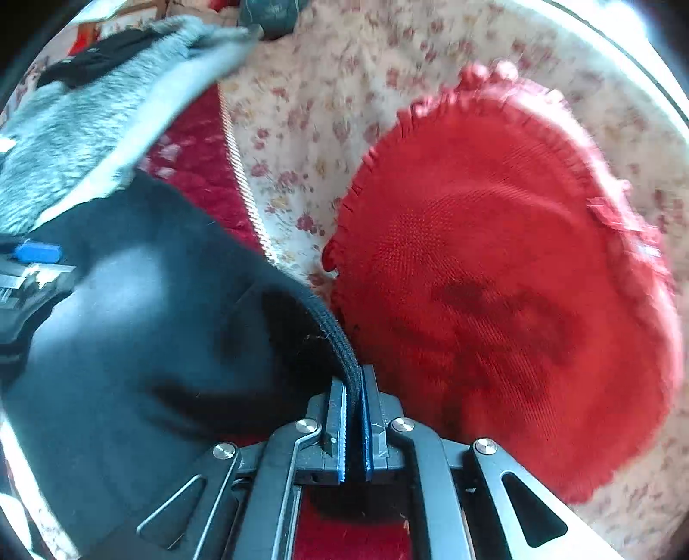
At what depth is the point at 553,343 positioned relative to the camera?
0.121 metres

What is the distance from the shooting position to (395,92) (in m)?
0.276

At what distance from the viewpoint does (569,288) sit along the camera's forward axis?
0.111 m

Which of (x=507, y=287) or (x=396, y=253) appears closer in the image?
(x=507, y=287)

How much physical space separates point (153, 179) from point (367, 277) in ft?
0.836

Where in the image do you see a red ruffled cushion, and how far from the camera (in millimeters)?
[495,275], 137 millimeters

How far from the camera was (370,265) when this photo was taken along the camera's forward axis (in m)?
0.201

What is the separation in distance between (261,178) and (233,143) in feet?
0.242

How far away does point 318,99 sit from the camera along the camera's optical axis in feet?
1.044

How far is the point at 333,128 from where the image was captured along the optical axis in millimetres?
310

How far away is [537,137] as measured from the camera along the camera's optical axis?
4.29 inches

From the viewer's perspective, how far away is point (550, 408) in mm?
126

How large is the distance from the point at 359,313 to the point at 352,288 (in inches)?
0.87

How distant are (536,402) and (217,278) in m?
0.244

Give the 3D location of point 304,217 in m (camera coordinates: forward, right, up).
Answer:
(0.349, -0.058, 0.120)

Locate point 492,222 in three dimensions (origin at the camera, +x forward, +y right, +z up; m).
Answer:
(0.132, 0.085, 0.047)

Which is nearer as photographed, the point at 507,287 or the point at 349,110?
the point at 507,287

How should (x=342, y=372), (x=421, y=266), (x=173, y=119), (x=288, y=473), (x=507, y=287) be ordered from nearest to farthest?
(x=288, y=473), (x=342, y=372), (x=507, y=287), (x=421, y=266), (x=173, y=119)
